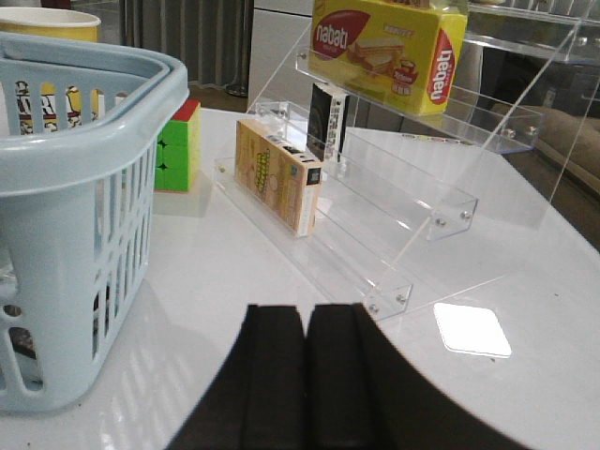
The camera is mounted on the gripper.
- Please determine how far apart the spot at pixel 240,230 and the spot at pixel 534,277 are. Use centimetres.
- Close to 31.7 centimetres.
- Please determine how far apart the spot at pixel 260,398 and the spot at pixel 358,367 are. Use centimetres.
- Close to 2.1 centimetres.
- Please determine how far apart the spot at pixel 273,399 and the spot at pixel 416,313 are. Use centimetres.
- Close to 35.3 centimetres.
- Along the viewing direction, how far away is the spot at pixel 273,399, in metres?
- 0.081 metres, roughly.
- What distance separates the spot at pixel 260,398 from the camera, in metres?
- Approximately 0.082 metres.
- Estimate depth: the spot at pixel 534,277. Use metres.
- Roughly 0.492 metres.
